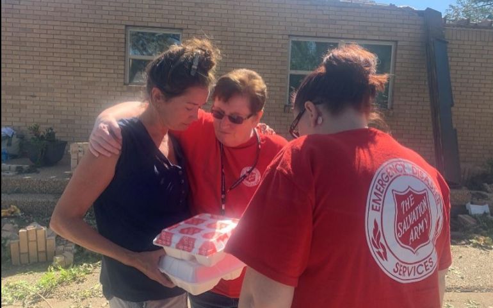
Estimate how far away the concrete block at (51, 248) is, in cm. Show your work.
Opposite edges: (50, 236), (50, 261)
Real span ≈ 27.4 cm
Span in pixels = 261 - 236 = 25 px
Focal length ≈ 430 px
Distance from the camera = focal length · real span / span in pixels = 430 · 27.4 / 25 = 471.3 cm
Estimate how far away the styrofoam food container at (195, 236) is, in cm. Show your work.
Opposite edges: (153, 240), (228, 240)
Real span ≈ 26.1 cm
Span in pixels = 228 - 153 = 75 px
Distance from the camera = focal length · real span / span in pixels = 430 · 26.1 / 75 = 149.6 cm
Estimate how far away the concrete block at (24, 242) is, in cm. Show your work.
Opposite edges: (22, 228), (24, 253)
Real span ≈ 26.9 cm
Span in pixels = √((24 - 22)² + (253 - 228)²) = 25 px
Distance from the camera = focal length · real span / span in pixels = 430 · 26.9 / 25 = 462.7 cm
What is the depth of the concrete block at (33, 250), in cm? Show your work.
Opposite edges: (32, 241), (33, 262)
Real span ≈ 24.2 cm
Span in pixels = √((33 - 32)² + (262 - 241)²) = 21 px
Distance from the camera = focal length · real span / span in pixels = 430 · 24.2 / 21 = 495.5 cm
